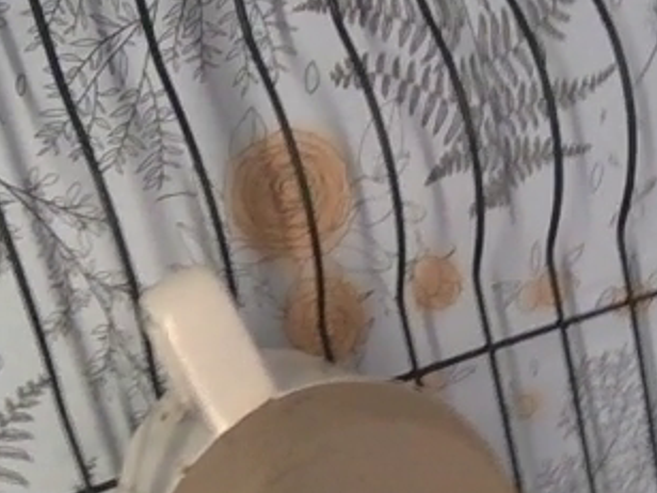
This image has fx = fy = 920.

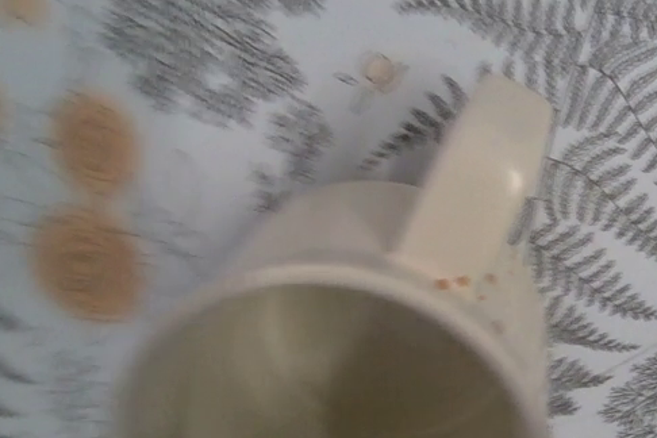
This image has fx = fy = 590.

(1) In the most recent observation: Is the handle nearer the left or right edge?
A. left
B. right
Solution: B.
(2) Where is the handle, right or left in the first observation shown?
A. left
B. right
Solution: A.
